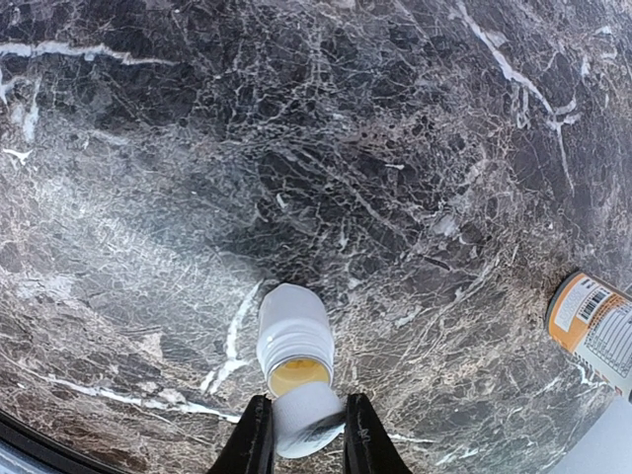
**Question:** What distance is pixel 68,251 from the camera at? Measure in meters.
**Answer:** The depth is 0.125m.

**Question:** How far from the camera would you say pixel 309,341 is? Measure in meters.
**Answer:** 0.110m.

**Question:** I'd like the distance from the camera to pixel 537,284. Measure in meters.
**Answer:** Close to 0.175m.

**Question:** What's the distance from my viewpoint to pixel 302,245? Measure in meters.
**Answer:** It's about 0.142m away.

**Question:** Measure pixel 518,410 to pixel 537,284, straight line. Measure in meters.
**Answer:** Best guess: 0.128m.

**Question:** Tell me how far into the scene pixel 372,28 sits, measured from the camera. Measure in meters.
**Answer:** Maybe 0.117m.

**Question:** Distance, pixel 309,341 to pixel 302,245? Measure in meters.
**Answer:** Roughly 0.045m.

